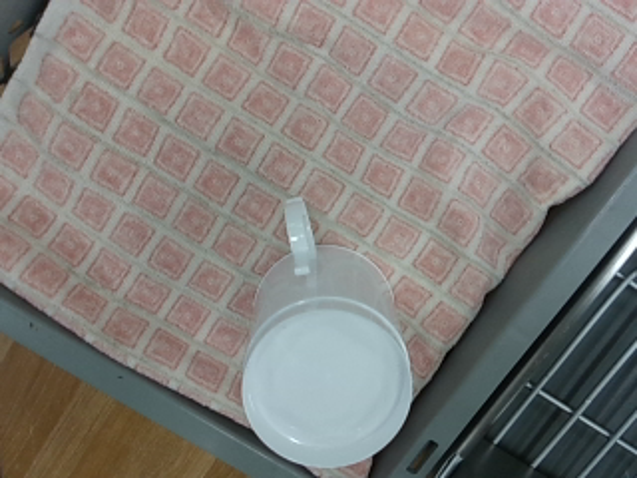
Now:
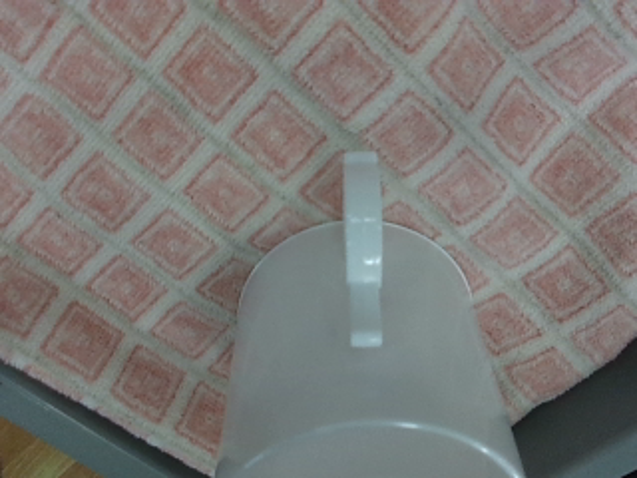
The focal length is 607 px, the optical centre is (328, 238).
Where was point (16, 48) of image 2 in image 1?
[119, 189]
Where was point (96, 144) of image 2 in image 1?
[163, 231]
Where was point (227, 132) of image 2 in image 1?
[229, 209]
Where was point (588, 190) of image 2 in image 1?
[429, 204]
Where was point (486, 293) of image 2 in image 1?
[395, 278]
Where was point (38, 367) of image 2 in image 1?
[143, 364]
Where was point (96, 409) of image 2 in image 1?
[178, 388]
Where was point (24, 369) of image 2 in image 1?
[134, 367]
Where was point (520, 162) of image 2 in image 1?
[388, 196]
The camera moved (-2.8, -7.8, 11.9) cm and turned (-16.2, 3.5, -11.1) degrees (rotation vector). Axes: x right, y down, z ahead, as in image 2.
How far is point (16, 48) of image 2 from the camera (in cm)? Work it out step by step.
Match in image 1: (119, 189)
Lens distortion: small
Without the rotation = (119, 189) rotated by (16.2, -3.5, 11.1) degrees = (91, -44)
Parallax in y = -44 − 48 = -92 px
Pixels from centre = -44 − 238 = -282 px
Depth = (focal length × move down − pixels from centre × move ahead) ÷ parallax = (607 × (-7.8) − (-282) × 11.9) ÷ (-92) = (-4734.6 − (-3355.8)) ÷ (-92) = -1378.8 ÷ (-92) = 15.0 cm
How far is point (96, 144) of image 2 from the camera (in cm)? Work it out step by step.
Match in image 1: (163, 231)
Lens distortion: small
Without the rotation = (163, 231) rotated by (16.2, -3.5, 11.1) degrees = (135, 15)
Parallax in y = 15 − 144 = -129 px
Pixels from centre = 15 − 238 = -223 px
Depth = (focal length × move down − pixels from centre × move ahead) ÷ parallax = (607 × (-7.8) − (-223) × 11.9) ÷ (-129) = (-4734.6 − (-2653.7)) ÷ (-129) = -2080.9 ÷ (-129) = 16.1 cm
